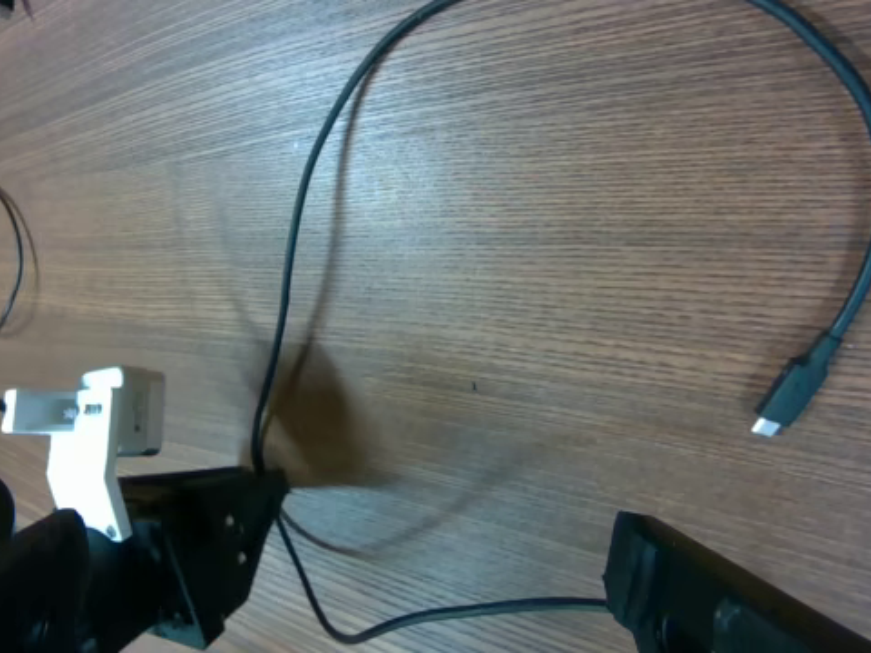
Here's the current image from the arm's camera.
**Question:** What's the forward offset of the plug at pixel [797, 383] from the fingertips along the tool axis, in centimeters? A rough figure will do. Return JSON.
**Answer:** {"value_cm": 10}

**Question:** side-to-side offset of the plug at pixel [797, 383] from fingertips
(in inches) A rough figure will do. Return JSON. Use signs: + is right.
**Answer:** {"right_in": 6}

